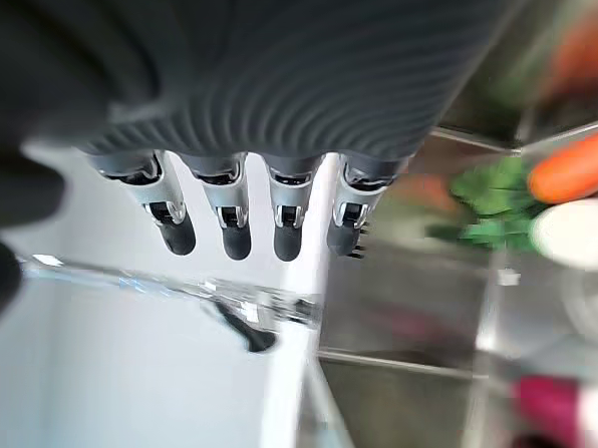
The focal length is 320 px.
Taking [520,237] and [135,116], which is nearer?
[135,116]

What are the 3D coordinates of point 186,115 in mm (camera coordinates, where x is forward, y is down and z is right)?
(65, -22, -23)

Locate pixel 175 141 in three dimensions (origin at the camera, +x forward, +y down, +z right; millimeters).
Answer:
(71, -19, -28)

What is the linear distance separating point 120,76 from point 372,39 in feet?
0.14

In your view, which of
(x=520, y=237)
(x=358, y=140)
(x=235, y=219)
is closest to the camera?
(x=358, y=140)

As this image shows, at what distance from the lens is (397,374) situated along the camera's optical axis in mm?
413

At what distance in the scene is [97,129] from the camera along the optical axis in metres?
0.06

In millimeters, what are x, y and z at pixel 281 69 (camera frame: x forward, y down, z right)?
(58, -28, -3)

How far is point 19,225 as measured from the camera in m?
0.06

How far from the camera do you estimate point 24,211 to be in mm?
60

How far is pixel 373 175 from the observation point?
96 millimetres

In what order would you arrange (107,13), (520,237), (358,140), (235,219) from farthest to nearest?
(520,237) > (235,219) > (358,140) > (107,13)

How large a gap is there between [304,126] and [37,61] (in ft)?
0.15

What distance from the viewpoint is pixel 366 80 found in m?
0.06

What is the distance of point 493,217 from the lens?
1.363 ft

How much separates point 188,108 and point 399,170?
6.2 centimetres

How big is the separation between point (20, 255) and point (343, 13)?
2.437ft

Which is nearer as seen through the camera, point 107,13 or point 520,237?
point 107,13

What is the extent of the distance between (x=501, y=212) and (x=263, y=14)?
0.44m

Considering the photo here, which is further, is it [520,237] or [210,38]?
[520,237]

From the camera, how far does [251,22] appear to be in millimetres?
51

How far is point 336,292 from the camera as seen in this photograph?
1.385 feet

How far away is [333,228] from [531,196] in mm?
358
